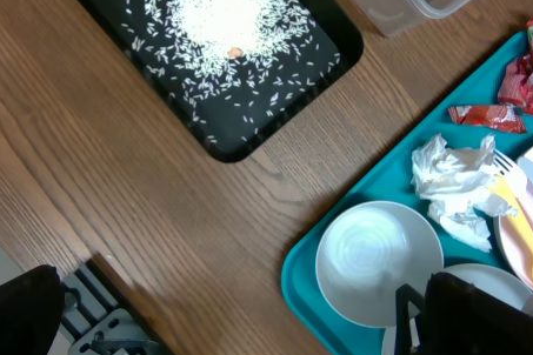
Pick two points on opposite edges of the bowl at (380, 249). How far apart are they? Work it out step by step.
Physical span ~ 12.5 cm
Edges: (333, 309), (416, 211)
Apparent span = sqrt((416 - 333)**2 + (309 - 211)**2) = 128 px
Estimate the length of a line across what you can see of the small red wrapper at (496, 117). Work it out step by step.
Physical span ~ 8.1 cm
Edges: (449, 113), (523, 120)
Apparent span = sqrt((523 - 449)**2 + (120 - 113)**2) = 74 px
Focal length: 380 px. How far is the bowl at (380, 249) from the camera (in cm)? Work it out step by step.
Distance = focal length * physical span / apparent span = 380 * 12.5 / 128 = 37.1 cm
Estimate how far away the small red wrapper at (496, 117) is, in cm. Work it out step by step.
Distance = focal length * physical span / apparent span = 380 * 8.1 / 74 = 41.6 cm
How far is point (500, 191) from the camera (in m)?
0.371
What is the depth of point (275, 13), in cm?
39.6
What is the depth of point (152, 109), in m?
0.389
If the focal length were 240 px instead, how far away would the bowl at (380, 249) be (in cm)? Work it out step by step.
Distance = focal length * physical span / apparent span = 240 * 12.5 / 128 = 23.4 cm
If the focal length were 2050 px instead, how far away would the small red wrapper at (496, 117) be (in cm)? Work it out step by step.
Distance = focal length * physical span / apparent span = 2050 * 8.1 / 74 = 224.4 cm
